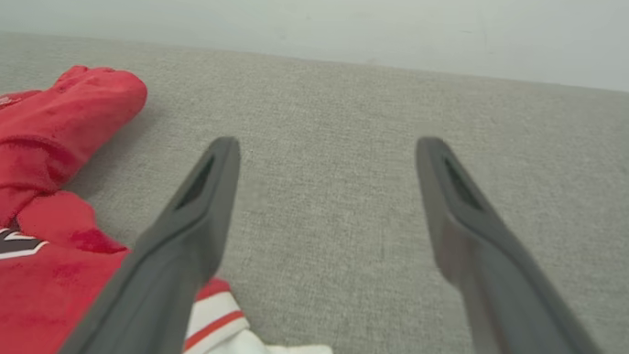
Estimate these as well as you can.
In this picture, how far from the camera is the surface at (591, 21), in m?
0.532 meters

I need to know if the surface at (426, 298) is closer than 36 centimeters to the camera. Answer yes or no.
yes

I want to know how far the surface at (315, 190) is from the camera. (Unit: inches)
10.8 inches

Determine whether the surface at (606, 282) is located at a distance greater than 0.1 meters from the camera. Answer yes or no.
yes

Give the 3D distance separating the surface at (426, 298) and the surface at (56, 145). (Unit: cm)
20.4 centimeters

